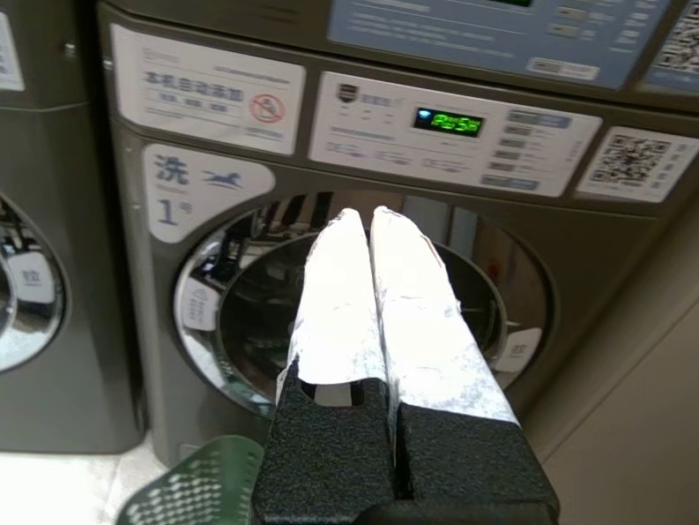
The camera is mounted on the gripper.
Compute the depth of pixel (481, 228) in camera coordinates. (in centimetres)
Somewhere near 69 cm.
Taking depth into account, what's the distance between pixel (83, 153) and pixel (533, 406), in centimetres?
Estimated: 82 cm.
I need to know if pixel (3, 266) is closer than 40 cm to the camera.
No.
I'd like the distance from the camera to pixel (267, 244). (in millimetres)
Its depth is about 708 mm.
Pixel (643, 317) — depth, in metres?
0.82 m.
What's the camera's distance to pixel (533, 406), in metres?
1.02 m, roughly.
